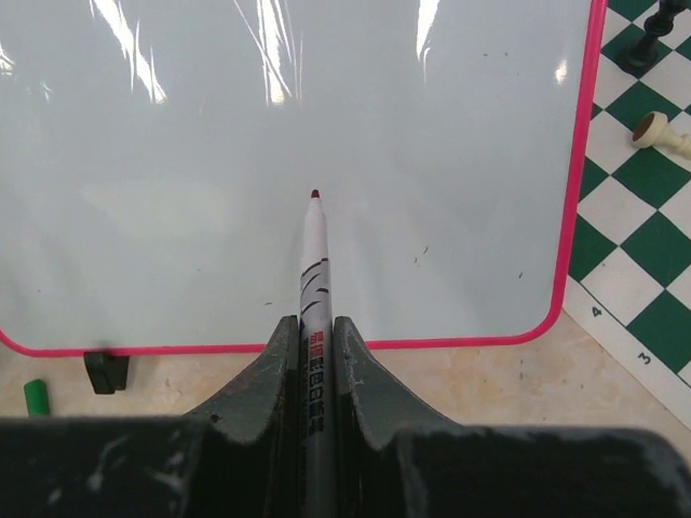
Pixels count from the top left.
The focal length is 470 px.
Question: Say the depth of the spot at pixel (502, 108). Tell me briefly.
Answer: The estimated depth of the spot at pixel (502, 108) from the camera is 212 millimeters.

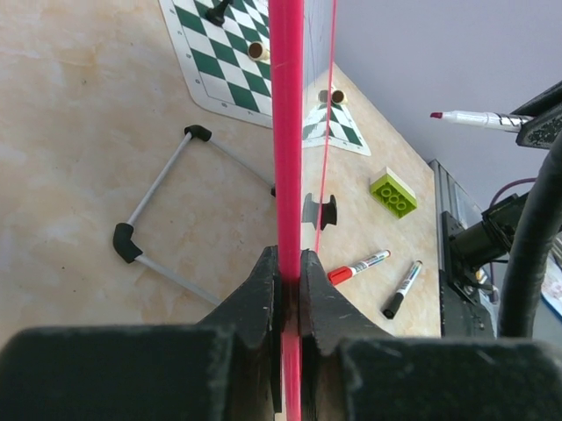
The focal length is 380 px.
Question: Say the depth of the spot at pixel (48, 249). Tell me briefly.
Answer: The estimated depth of the spot at pixel (48, 249) from the camera is 209 millimeters.

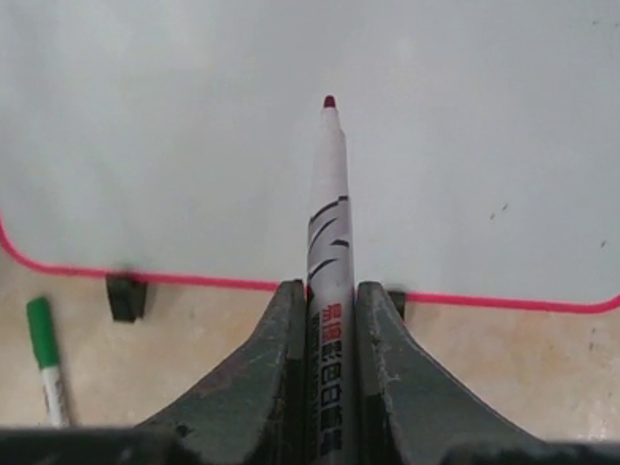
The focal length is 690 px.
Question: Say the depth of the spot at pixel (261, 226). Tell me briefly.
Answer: The estimated depth of the spot at pixel (261, 226) from the camera is 358 millimeters.

